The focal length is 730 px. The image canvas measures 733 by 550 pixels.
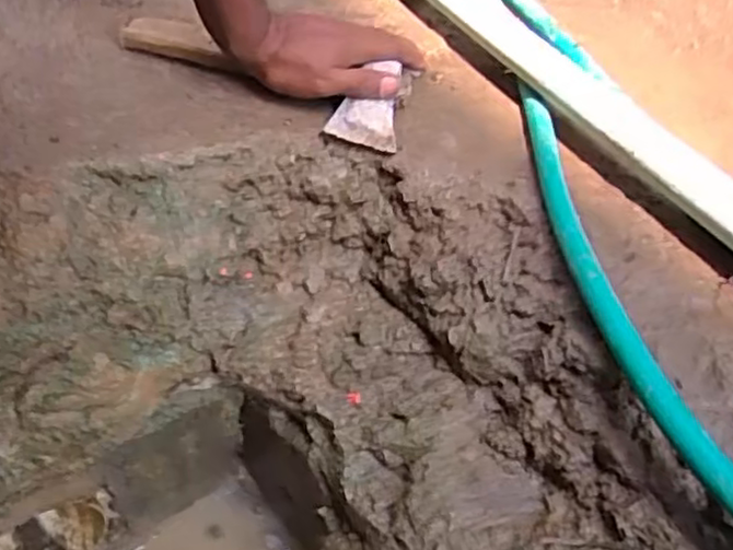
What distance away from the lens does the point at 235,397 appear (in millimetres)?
583

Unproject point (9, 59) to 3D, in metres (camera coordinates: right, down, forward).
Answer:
(-0.322, -0.194, 0.627)

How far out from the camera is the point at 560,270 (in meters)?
0.511

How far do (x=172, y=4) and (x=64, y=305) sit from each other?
0.371 meters

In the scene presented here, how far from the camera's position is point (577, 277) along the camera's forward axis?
48.6cm

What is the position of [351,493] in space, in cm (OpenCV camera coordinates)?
(-1.2, 15.2, 50.6)

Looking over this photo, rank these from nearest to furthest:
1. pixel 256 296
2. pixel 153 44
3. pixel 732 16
pixel 256 296 → pixel 153 44 → pixel 732 16

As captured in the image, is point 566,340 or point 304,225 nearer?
point 566,340

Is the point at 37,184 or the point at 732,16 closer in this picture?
the point at 37,184

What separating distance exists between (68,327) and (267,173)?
194mm

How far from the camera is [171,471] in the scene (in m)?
0.592

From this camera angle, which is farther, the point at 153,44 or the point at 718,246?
the point at 153,44

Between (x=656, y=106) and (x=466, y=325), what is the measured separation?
26.9 centimetres

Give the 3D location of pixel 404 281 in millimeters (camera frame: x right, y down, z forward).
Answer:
(27, 5, 567)

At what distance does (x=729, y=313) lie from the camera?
47.9 centimetres

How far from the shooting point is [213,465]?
2.057 ft

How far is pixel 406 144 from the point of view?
0.588 m

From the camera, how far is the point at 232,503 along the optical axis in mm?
669

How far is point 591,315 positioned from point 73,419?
35.2cm

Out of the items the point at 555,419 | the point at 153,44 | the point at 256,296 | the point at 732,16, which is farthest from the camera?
the point at 732,16

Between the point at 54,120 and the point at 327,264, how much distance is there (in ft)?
0.816

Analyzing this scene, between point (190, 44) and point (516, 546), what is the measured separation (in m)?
0.479

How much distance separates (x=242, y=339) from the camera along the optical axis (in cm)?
54.8
